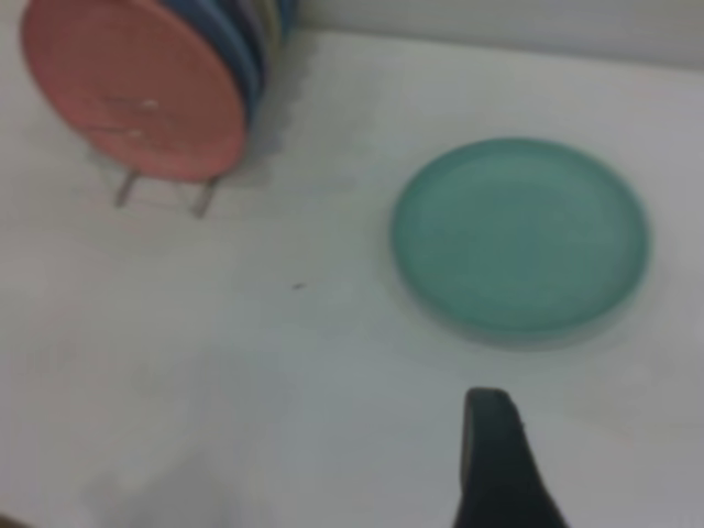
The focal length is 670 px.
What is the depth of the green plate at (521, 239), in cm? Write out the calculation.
Real size ≈ 20.0 cm
Opposite edges: (392, 237), (649, 237)
Size in pixels = 649 − 392 = 257 px
Depth = focal length × real size / size in pixels = 670 × 20.0 / 257 = 52.1 cm
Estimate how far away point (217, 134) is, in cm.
59.0
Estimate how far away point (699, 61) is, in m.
0.620
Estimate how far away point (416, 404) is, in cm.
48.7
